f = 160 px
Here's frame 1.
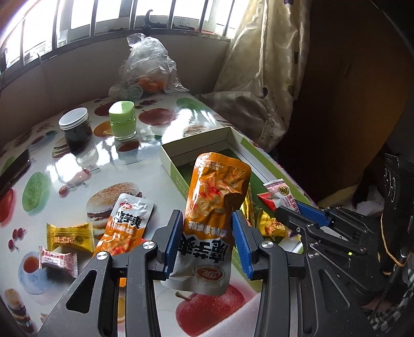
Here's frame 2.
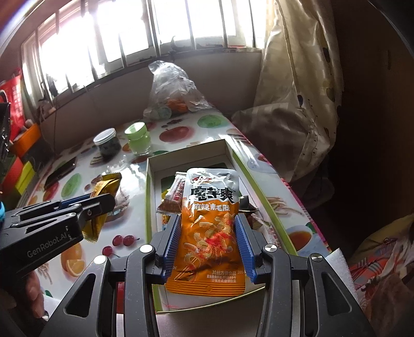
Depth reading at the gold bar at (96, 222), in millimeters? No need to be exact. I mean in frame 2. 122 mm.
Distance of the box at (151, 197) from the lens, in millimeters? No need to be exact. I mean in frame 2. Approximately 230 mm.
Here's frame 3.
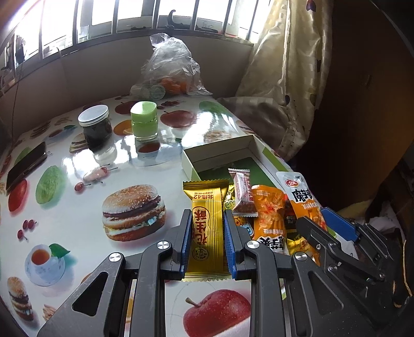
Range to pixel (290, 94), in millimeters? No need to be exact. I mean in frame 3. About 486 mm.
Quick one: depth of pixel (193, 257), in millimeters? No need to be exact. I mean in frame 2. Estimated at 100 mm.
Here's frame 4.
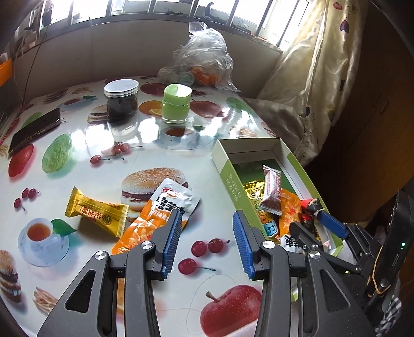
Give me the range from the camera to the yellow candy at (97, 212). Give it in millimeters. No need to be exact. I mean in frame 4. The yellow candy at (97, 212) sits about 141 mm away.
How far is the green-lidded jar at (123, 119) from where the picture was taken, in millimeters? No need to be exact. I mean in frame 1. 249 mm or so.
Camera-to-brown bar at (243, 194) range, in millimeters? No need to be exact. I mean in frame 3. It's about 190 mm away.
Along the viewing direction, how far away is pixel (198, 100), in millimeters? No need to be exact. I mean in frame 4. 371 mm, roughly.
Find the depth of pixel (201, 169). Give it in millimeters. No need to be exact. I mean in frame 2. Depth: 162 mm.
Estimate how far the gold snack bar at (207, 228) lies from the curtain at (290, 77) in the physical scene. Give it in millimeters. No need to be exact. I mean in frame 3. Estimated: 625 mm.
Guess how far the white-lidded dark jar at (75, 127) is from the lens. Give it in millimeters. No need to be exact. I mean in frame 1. 221 mm or so.
